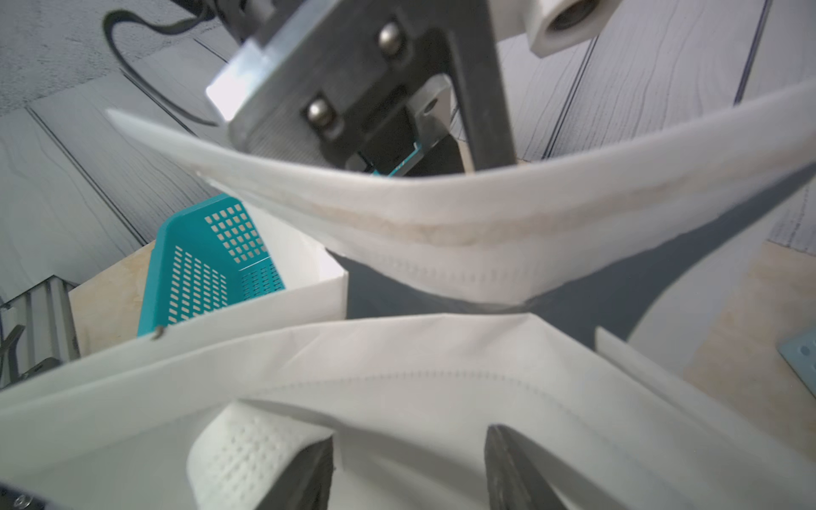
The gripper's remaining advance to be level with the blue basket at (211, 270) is 27.5 centimetres.
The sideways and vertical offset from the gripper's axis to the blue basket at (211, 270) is 26.0 centimetres to the left and 8.1 centimetres down.
